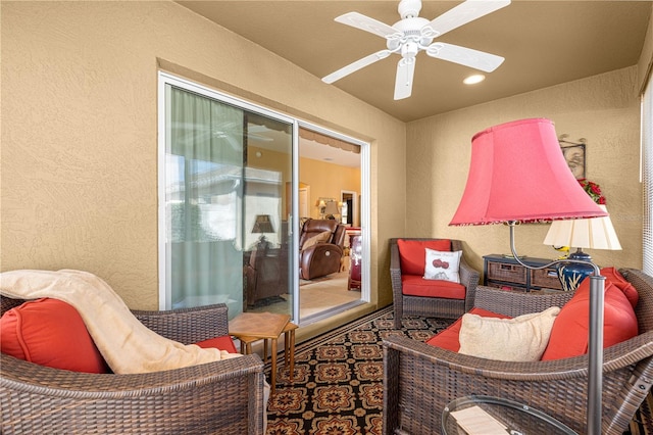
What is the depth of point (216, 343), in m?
1.62
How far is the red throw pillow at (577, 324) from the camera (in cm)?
101.0
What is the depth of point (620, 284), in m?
1.21
